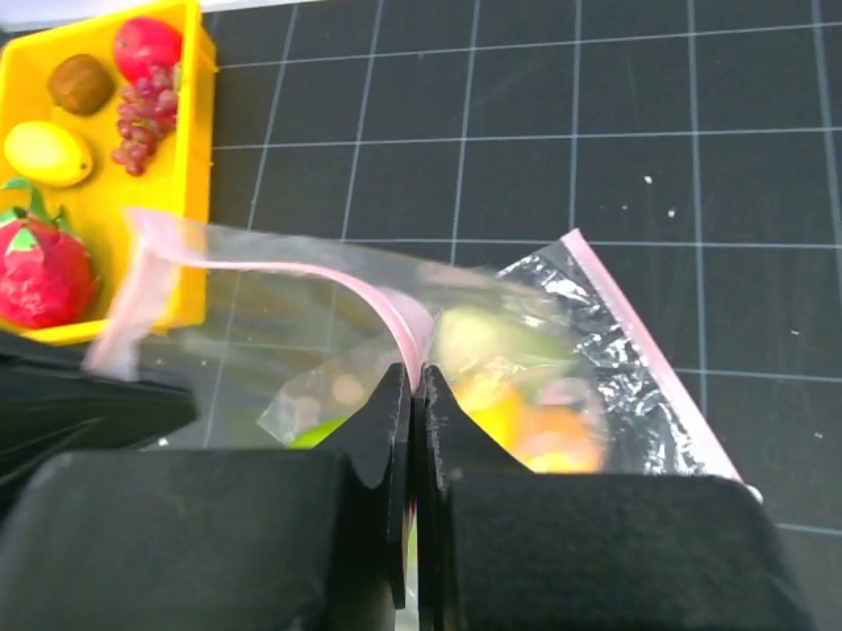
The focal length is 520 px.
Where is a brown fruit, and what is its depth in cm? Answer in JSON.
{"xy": [80, 86], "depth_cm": 57.4}
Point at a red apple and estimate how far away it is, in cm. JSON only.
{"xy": [148, 42], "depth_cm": 52.7}
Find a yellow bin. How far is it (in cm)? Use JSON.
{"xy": [98, 196], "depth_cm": 57.2}
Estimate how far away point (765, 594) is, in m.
0.030
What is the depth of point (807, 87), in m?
0.449
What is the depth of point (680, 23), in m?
0.490
